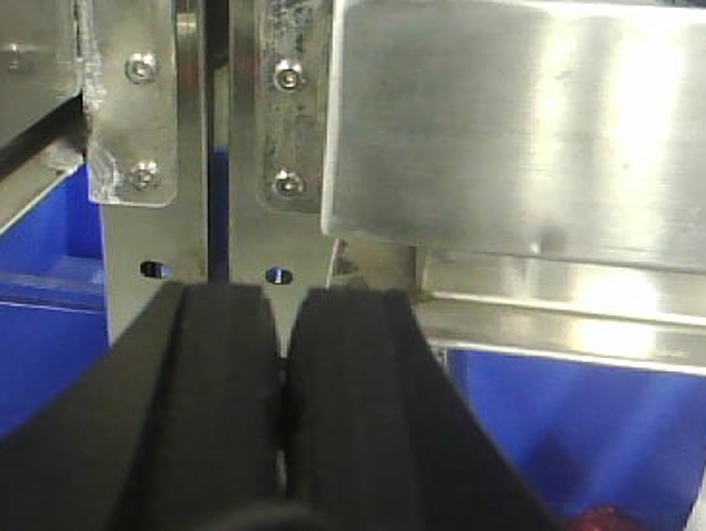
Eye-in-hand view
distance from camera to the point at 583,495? 954 mm from the camera.
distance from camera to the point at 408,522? 73 mm from the camera.
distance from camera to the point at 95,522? 66 mm from the camera.
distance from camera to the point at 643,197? 246 mm from the camera.
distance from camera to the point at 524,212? 248 mm from the camera.
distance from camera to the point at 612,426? 928 mm from the camera.
